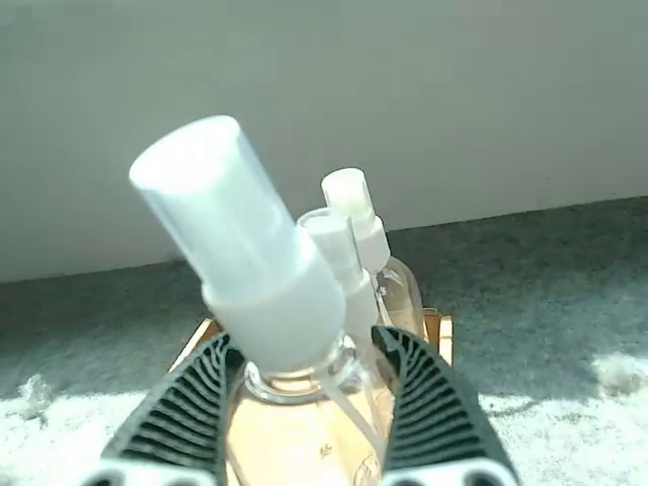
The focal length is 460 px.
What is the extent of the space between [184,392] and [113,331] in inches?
12.80

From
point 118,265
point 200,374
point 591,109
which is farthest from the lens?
point 118,265

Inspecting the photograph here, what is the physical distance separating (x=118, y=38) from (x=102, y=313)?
0.227 metres

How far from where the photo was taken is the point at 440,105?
0.341 metres

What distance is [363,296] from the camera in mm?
150

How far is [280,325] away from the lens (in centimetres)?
8.8

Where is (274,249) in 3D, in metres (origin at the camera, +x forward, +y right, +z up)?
(0.082, -0.011, -0.001)

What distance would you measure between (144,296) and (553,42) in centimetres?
38.2

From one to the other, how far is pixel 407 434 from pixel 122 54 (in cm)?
36.1

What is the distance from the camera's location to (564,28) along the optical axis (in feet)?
0.997

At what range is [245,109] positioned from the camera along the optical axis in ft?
1.183

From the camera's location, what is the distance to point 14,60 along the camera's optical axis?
0.356 meters

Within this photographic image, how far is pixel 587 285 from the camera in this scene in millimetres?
295

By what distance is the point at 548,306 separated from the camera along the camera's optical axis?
0.288m

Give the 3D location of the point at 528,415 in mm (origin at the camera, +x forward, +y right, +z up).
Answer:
(230, 97, -86)

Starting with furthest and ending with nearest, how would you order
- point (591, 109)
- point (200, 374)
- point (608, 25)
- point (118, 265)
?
point (118, 265) > point (591, 109) > point (608, 25) > point (200, 374)

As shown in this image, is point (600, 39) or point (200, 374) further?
point (600, 39)

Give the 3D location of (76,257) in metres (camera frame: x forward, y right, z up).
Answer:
(0.467, -0.264, -0.014)

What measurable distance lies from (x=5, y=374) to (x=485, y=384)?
36.4 cm

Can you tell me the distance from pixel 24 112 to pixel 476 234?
15.28 inches

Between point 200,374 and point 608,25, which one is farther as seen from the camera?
point 608,25

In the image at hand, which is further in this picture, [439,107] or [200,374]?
[439,107]

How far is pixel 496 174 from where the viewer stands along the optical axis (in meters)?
0.366
